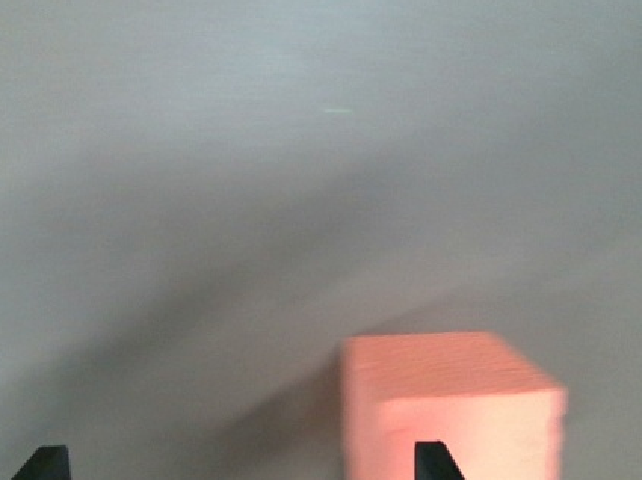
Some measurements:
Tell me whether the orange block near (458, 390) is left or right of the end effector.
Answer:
right
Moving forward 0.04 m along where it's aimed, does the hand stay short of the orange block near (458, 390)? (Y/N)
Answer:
N
